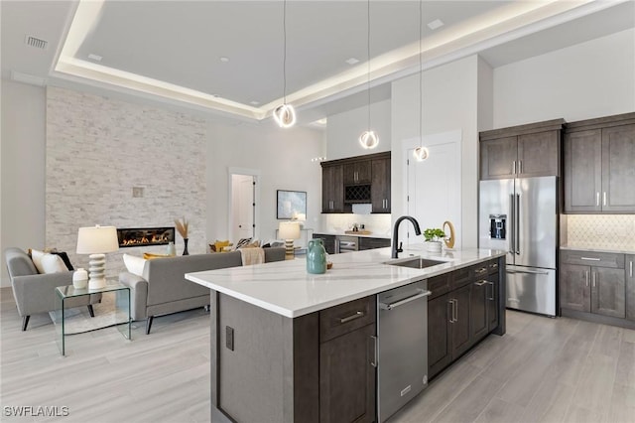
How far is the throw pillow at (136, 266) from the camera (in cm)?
405.1
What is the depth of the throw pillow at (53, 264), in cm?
403.1
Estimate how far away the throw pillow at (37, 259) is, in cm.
425.8
